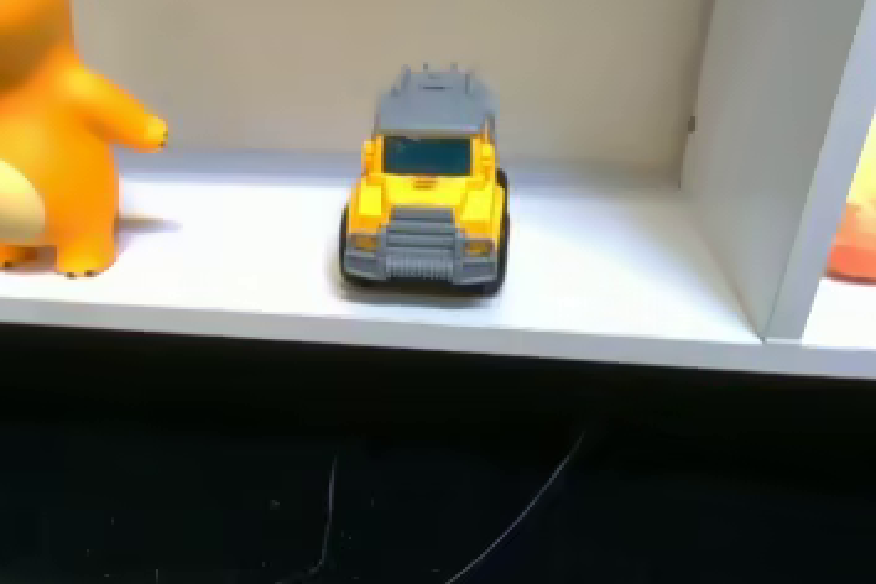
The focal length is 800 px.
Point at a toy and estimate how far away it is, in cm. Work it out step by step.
Location: (421, 231)
Edge pixels: (363, 175), (506, 184)
Span in the image = √((506 - 363)² + (184 - 175)²) = 143 px
Actual span ≈ 5.3 cm
Distance = focal length × actual span / span in the image = 800 × 5.3 / 143 = 29.7 cm
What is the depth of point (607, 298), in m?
0.310
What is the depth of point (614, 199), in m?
0.402
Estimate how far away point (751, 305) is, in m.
0.298
